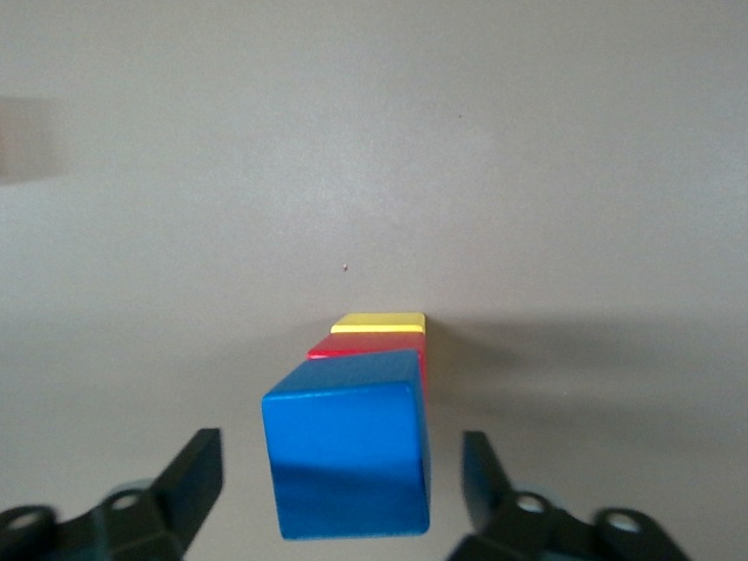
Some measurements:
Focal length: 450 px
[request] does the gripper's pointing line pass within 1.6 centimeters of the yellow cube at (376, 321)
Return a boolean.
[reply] False
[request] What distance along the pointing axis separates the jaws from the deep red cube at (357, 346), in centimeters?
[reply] 3.3 centimeters
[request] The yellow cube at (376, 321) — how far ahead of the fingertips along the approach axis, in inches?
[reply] 3.5 inches
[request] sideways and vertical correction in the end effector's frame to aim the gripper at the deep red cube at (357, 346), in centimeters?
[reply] Right: 0.3 centimeters, up: 2.9 centimeters
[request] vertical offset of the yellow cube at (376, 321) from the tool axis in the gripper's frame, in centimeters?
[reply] Up: 2.8 centimeters
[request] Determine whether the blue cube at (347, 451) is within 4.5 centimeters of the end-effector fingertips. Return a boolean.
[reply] True
